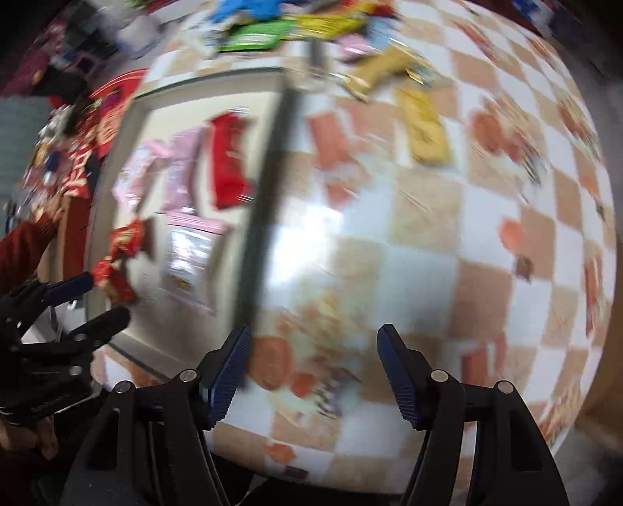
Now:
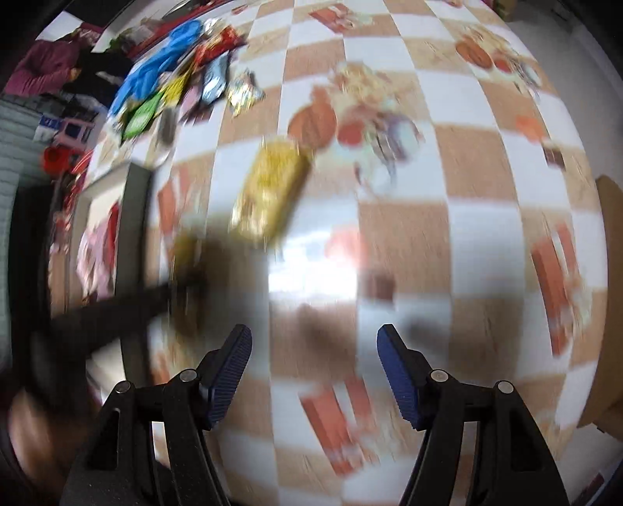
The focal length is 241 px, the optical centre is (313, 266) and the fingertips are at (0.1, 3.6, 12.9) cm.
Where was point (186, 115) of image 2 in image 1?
[348, 56]
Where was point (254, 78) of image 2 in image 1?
[426, 60]
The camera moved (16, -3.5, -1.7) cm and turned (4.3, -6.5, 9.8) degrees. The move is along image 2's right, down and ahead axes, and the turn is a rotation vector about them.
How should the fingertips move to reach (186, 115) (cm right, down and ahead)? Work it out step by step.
Match in image 1: (348, 56)
Lens distortion: too large to triangulate
Depth by eye: about 19.3 cm
Right of the camera: about -13.6 cm
Down from the camera: about -16.1 cm
From the fingertips = (right, down, depth) - fingertips = (-13.6, -16.1, 19.3) - (0.1, 3.6, 12.9) = (-13.7, -19.7, 6.4) cm
Between the fingers? no
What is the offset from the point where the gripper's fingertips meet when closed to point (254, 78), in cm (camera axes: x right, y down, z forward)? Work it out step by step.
Match in image 1: (426, 60)
Lens distortion: too large to triangulate
Depth by eye: about 18.3 cm
Right of the camera: about -6.0 cm
Down from the camera: about -18.9 cm
From the fingertips = (right, down, depth) - fingertips = (-6.0, -18.9, 18.3) - (0.1, 3.6, 12.9) = (-6.1, -22.5, 5.4) cm
Between the fingers? no
